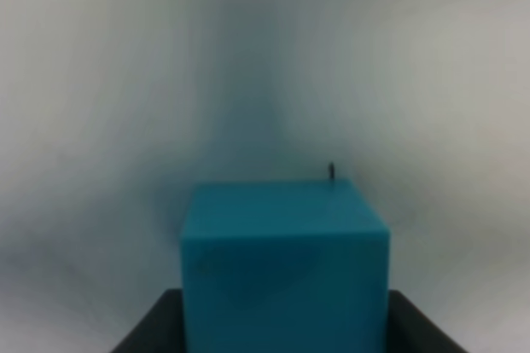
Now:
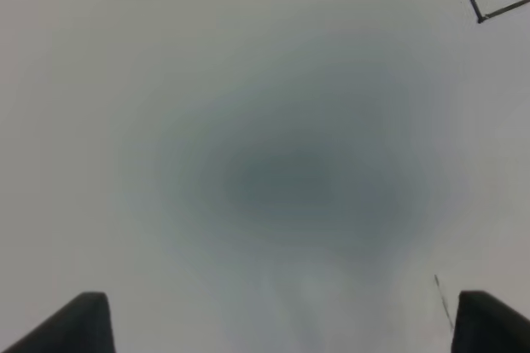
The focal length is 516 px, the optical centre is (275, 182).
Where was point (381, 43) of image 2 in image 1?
out of view
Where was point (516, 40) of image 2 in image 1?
out of view
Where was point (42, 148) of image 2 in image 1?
out of view
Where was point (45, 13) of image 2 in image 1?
out of view
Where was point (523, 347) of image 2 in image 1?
on the gripper
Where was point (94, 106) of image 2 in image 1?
out of view
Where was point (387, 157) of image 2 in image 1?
out of view
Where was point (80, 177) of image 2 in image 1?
out of view
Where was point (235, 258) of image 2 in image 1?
out of view
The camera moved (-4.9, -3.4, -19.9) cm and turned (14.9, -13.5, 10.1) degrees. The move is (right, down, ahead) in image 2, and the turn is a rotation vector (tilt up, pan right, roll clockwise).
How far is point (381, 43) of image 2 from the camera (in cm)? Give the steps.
Match in image 1: out of view, so can't triangulate
Estimated depth ≈ 32.9 cm
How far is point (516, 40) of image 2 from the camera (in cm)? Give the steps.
Match in image 1: out of view, so can't triangulate
Estimated depth ≈ 31.6 cm
